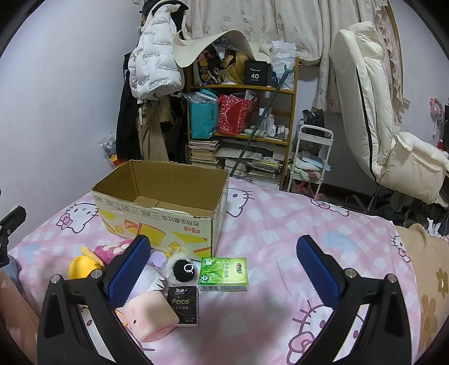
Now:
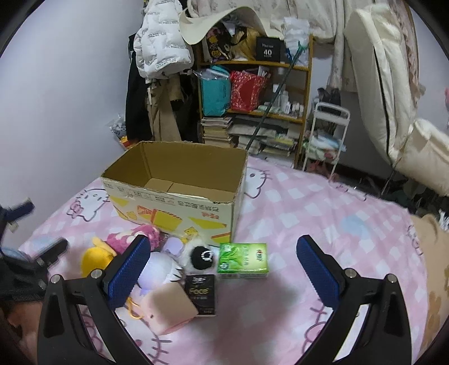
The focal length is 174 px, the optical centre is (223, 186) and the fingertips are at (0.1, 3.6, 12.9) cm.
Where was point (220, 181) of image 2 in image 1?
[202, 200]
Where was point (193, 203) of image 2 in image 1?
[175, 218]
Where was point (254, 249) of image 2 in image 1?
[234, 263]
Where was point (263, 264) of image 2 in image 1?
[243, 277]
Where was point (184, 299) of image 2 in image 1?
[167, 307]
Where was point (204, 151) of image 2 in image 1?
[189, 171]
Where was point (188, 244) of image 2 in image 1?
[171, 258]
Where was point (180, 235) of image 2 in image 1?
[164, 249]
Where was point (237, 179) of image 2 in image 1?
[217, 196]
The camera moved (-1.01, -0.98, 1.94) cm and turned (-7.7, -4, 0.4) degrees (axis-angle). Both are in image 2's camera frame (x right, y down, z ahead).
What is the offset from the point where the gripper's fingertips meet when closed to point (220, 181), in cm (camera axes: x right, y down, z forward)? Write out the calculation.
In image 1: (202, 200)
Lens distortion: small
Corrected for the turn = (202, 200) rotated by (7.7, 4, -0.4) degrees = (214, 177)
Disparity in x = 214 - 220 = -6 px, too small to triangulate
Depth by eye ≈ 37.3 cm
Right of the camera = (x - centre x) × depth / focal length = (220 - 223) × 37.3 / 174 = -0.6 cm
Down from the camera = (y - centre y) × depth / focal length = (181 - 186) × 37.3 / 174 = -1.1 cm
From the fingertips = (right, down, depth) - fingertips = (-0.6, -1.1, 37.3) - (0.1, 3.6, 12.9) = (-0.7, -4.7, 24.4) cm
Is that point where the fingertips would close? no
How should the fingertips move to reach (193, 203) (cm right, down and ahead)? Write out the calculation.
In image 1: (175, 218)
Lens distortion: small
Corrected for the turn = (175, 218) rotated by (7.7, 4, -0.4) degrees = (189, 194)
Disparity in y = 194 - 203 = -9 px, too small to triangulate
Depth by eye ≈ 22.1 cm
Right of the camera = (x - centre x) × depth / focal length = (193 - 223) × 22.1 / 174 = -3.8 cm
Down from the camera = (y - centre y) × depth / focal length = (203 - 186) × 22.1 / 174 = 2.2 cm
From the fingertips = (right, down, depth) - fingertips = (-3.8, 2.2, 22.1) - (0.1, 3.6, 12.9) = (-3.9, -1.4, 9.2) cm
Is that point where the fingertips would close? no
